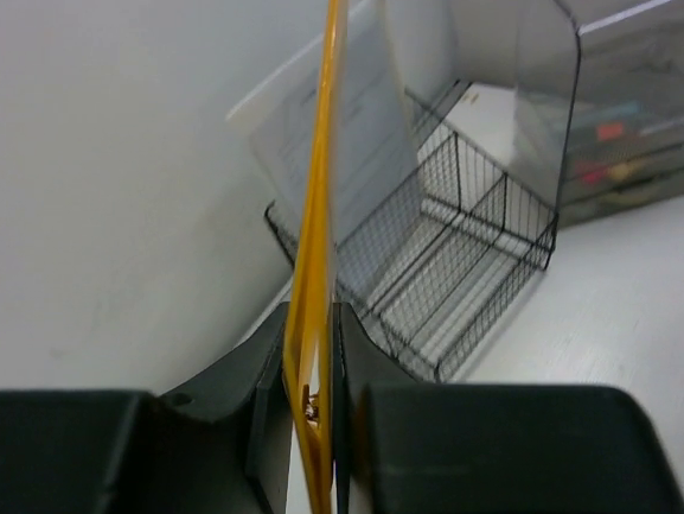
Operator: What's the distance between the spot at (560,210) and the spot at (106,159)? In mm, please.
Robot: 589
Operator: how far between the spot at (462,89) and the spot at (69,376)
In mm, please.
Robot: 866
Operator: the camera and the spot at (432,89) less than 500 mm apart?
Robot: No.
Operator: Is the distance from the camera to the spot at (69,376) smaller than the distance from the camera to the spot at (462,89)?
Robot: Yes.
